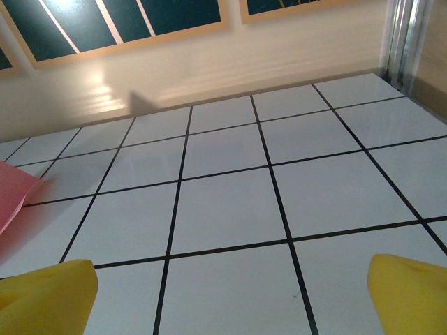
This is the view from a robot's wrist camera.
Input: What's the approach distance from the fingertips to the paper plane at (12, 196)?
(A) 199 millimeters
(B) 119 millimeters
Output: A
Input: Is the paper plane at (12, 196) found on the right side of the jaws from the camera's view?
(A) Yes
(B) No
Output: B
